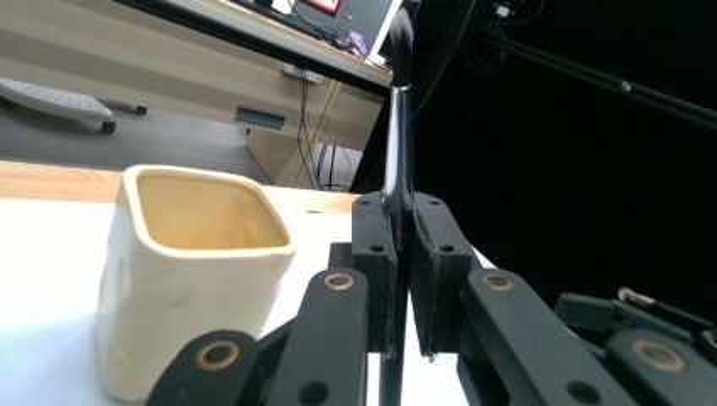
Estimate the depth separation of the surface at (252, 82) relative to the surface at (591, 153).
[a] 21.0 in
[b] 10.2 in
[b]
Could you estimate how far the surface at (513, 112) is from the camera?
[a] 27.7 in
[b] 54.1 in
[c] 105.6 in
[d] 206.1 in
[b]
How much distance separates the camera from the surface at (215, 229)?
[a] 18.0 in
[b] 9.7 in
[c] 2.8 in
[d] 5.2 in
[b]
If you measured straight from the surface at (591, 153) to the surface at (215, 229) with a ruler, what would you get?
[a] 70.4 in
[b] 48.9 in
[b]
